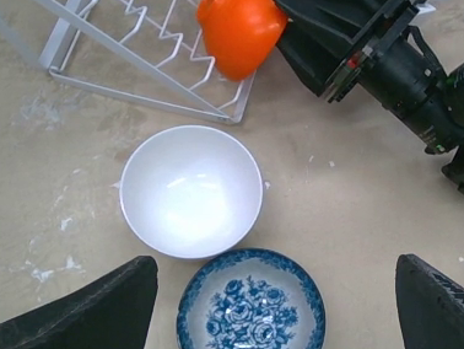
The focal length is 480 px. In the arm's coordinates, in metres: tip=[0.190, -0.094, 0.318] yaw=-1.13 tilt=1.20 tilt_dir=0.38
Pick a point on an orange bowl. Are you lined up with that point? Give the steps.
Orange bowl: at (242, 23)
Spot straight below the gripper: (241, 330)
Error right in the picture ~ -0.014 m
Error up in the picture ~ 0.248 m
Picture right, in the arm's axes = (cos(yaw), sin(yaw)) = (cos(-1.13), sin(-1.13)) = (0.427, -0.904)
Picture up, in the arm's axes = (-sin(yaw), cos(yaw)) = (0.904, 0.427)
Move = error right * picture right + error up * picture up = -0.014 * (0.427, -0.904) + 0.248 * (0.904, 0.427) = (0.218, 0.119) m
New position = tip + move = (0.190, -0.094) + (0.218, 0.119) = (0.408, 0.025) m
Distance to move = sqrt(0.218**2 + 0.119**2) = 0.248 m
Lined up (within 0.02 m)? 0.248 >= 0.02, so no
